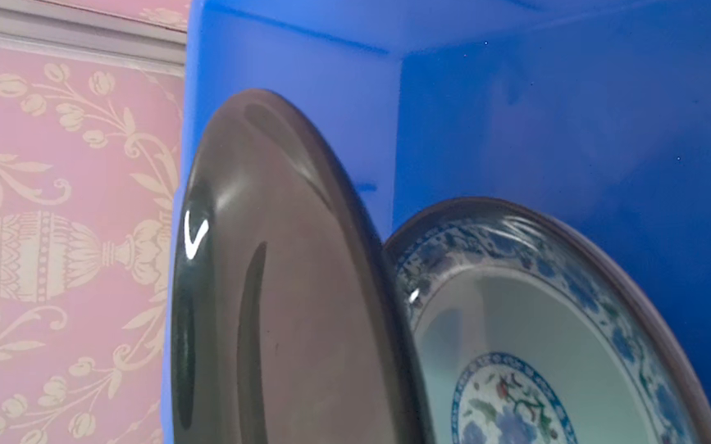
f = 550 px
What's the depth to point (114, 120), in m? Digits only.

0.609

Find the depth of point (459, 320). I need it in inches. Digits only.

7.5

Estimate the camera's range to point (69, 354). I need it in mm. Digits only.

601

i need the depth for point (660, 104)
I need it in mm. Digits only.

150

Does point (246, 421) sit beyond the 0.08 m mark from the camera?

Yes

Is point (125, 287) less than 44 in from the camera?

Yes

